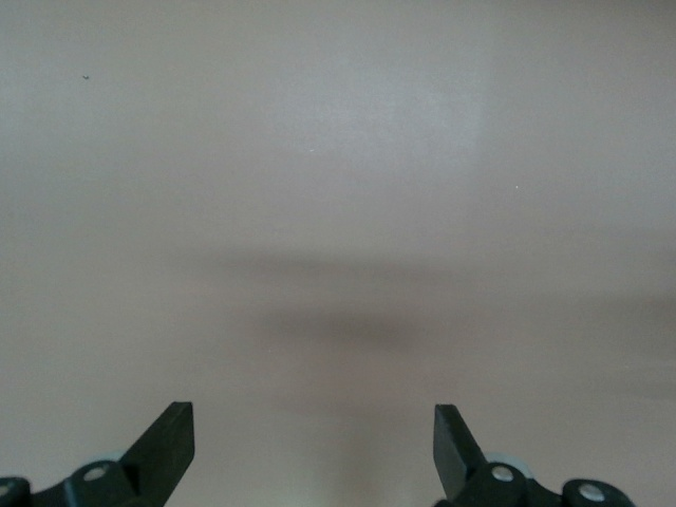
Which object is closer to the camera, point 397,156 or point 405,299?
point 397,156

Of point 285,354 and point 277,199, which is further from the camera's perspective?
point 285,354

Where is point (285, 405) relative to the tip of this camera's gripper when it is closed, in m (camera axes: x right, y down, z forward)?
(-0.070, 0.151, 0.429)

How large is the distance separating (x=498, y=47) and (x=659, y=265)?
35.3 cm

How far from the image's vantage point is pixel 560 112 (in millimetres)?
503

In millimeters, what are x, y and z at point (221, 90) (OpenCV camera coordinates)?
(-152, -212, 515)

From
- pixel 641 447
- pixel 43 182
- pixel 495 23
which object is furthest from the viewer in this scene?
pixel 641 447

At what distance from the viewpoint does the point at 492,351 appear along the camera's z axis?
565 millimetres

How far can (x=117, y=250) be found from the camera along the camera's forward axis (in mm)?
560

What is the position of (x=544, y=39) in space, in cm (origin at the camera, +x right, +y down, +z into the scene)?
(24.4, -26.3, 48.8)

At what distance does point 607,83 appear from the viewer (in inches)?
19.46

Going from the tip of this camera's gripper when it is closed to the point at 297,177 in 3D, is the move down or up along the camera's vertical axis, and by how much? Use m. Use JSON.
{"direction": "up", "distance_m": 0.166}

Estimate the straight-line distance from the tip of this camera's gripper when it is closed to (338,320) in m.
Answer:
0.402

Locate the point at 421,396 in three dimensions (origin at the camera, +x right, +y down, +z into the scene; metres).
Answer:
(0.115, 0.198, 0.582)

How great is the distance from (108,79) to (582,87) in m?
0.593

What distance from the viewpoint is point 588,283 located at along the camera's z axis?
1.778 feet

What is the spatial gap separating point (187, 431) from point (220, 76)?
0.478 metres

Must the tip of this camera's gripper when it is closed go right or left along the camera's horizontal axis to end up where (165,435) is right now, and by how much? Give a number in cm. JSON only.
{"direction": "left", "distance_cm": 4.5}

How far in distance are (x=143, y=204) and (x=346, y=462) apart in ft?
1.541

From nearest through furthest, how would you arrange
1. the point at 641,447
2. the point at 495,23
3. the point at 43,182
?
the point at 495,23
the point at 43,182
the point at 641,447

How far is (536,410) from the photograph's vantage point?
57.9 centimetres

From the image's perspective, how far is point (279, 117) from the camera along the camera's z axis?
51.8 cm

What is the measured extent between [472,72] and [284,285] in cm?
36.2

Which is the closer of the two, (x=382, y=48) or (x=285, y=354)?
(x=382, y=48)

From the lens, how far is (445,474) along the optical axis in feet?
0.446

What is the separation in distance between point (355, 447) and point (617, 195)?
496 millimetres

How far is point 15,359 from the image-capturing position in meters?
0.597
